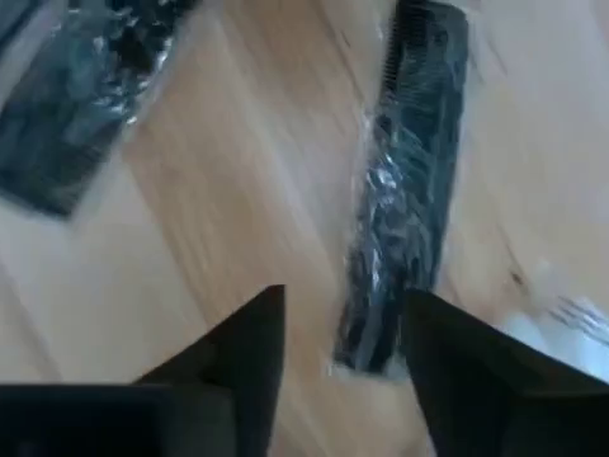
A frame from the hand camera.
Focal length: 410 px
1. In which lateral direction, left or right, does the slim dark packet @ [404, 191] sit relative to the gripper? Use a full sentence.
Compared with the jaws, the slim dark packet @ [404, 191] is off to the right.
2. Homework: in the wrist camera image, how far above or below the gripper axis is the slim dark packet @ [404, 191]? Use a full sentence.
In the gripper's frame, the slim dark packet @ [404, 191] sits relative to its pointing line, up or down, at 0.9 inches up.
3. How far is it, along the gripper's heading, from the fingertips to the slim dark packet @ [404, 191]? Use a full sentence.
The gripper's remaining advance to be level with the slim dark packet @ [404, 191] is 1.1 inches.
